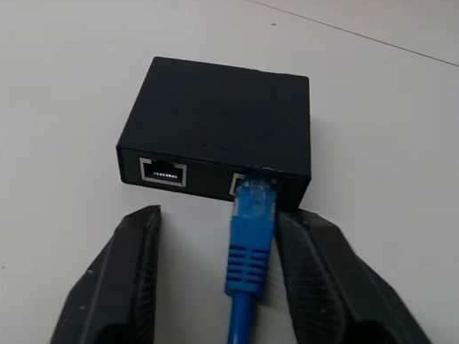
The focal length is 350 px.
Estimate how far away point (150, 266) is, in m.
0.07
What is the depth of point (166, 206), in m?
0.11
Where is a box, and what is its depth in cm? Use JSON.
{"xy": [221, 123], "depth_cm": 9.4}
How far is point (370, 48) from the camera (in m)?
0.16
